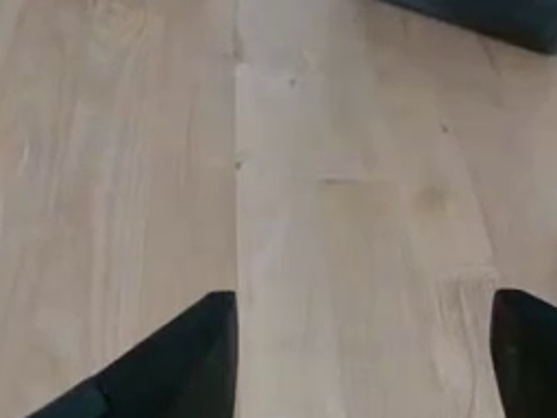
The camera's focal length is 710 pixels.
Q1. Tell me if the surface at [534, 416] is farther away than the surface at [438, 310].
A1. Nope

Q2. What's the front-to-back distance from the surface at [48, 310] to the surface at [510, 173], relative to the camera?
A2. 9.9 centimeters

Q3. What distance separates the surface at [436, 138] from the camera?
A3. 42.6 centimeters

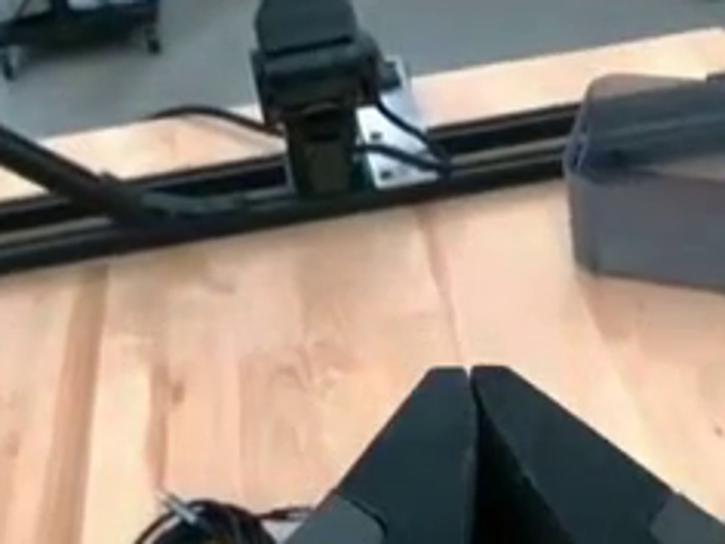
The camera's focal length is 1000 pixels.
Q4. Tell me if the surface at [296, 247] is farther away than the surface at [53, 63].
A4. Nope

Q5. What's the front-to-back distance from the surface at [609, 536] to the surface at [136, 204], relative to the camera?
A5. 65.0 centimeters

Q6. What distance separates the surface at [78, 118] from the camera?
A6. 239.6 centimeters

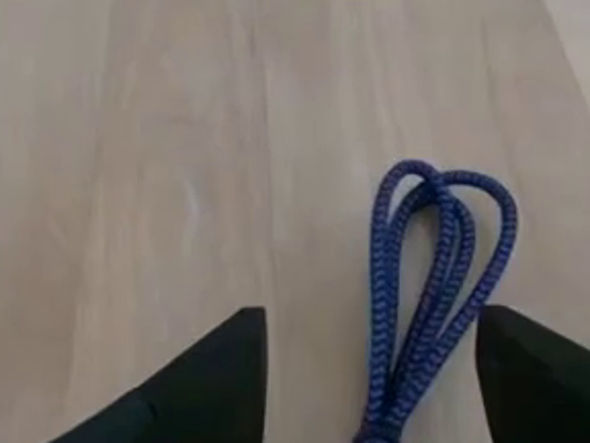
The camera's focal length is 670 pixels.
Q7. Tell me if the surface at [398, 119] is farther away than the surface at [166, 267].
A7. Yep

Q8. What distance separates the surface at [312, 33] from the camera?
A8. 20.1 centimeters

